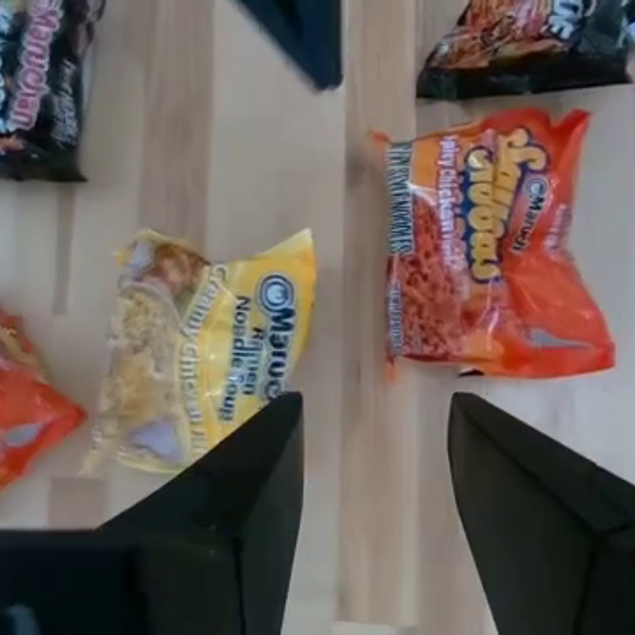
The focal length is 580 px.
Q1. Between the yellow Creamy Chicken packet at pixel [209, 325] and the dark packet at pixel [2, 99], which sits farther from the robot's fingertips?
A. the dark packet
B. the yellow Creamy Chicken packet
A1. A

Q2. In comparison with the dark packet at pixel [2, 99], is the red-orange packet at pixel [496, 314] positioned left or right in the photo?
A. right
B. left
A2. A

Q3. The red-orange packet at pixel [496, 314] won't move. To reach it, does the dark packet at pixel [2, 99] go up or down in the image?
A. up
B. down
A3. B

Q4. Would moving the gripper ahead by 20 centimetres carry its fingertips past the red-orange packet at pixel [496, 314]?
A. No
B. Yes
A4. B

